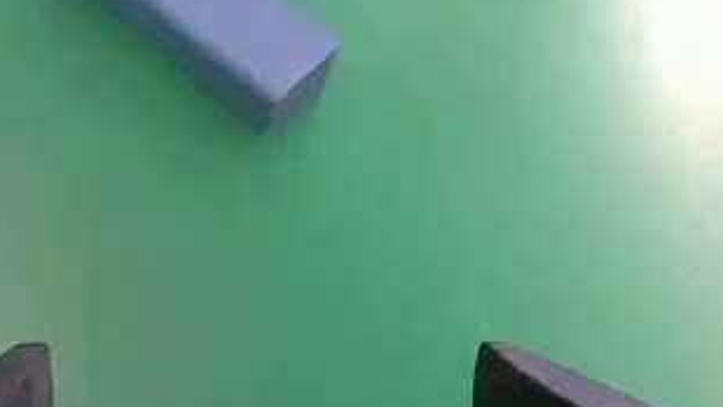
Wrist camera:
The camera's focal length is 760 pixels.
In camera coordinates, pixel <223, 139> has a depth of 6.8 inches.
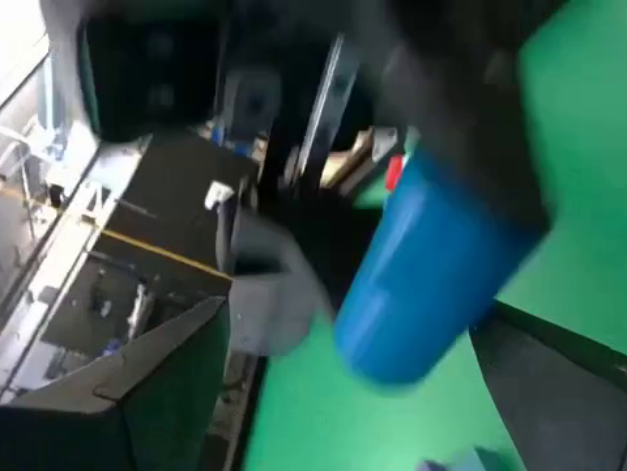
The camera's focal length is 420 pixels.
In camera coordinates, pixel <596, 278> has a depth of 8.6 inches.
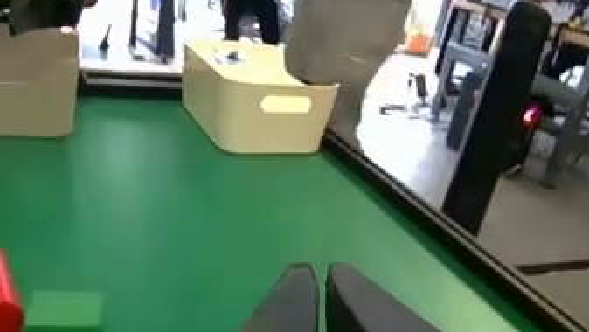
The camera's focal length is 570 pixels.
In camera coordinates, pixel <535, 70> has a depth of 62.6 inches.
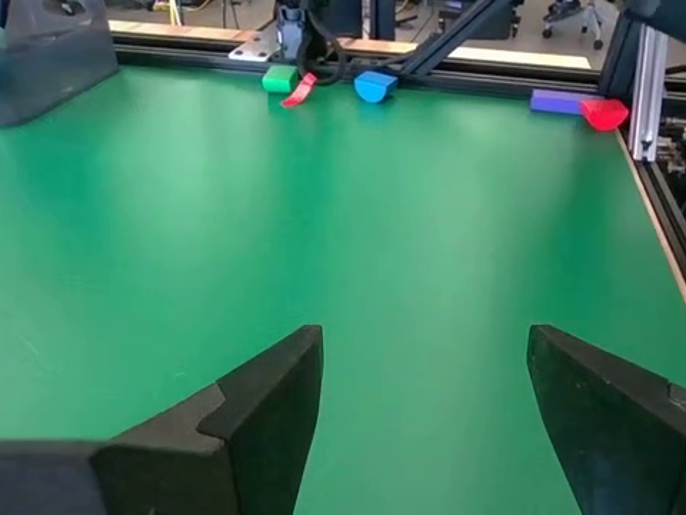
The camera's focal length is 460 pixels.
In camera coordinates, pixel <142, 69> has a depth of 23.2 inches.
